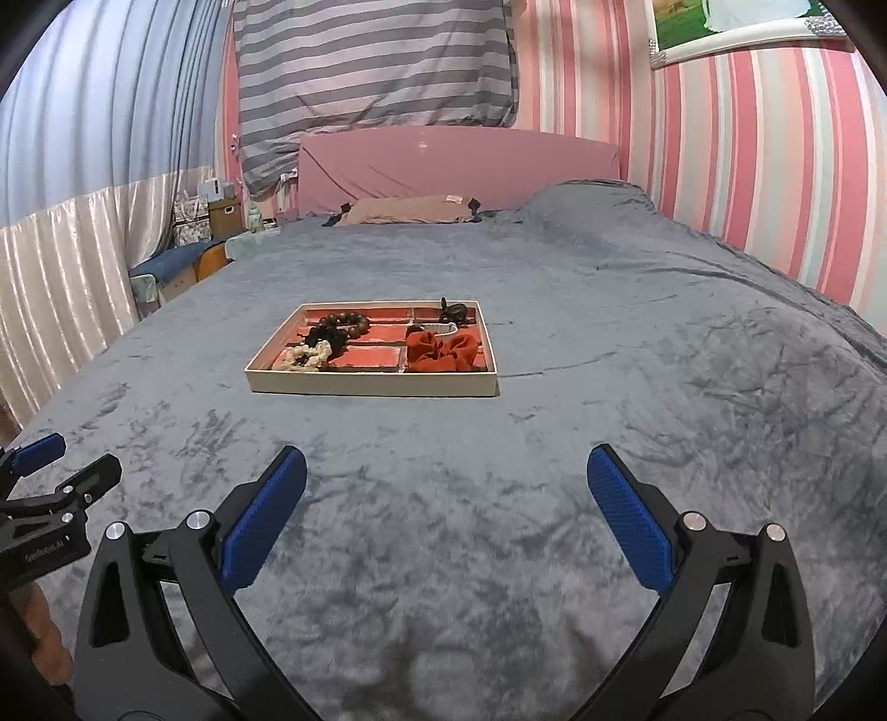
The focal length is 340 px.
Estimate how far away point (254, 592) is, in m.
0.186
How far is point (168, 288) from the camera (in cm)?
139.7
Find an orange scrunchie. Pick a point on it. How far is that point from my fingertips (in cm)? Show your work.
Where the fingertips would meet: at (446, 447), depth ≈ 12.9 cm
Orange scrunchie: at (429, 354), depth ≈ 44.5 cm
Forward = object depth − fingertip depth = 44.5 − 12.9 = 31.6 cm
Right of the fingertips ≈ -1.9 cm
Down from the fingertips ≈ -3.5 cm
Distance = √(forward² + right² + down²) = √(31.6² + (-1.9)² + (-3.5)²) = 31.8 cm
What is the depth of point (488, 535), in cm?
25.6
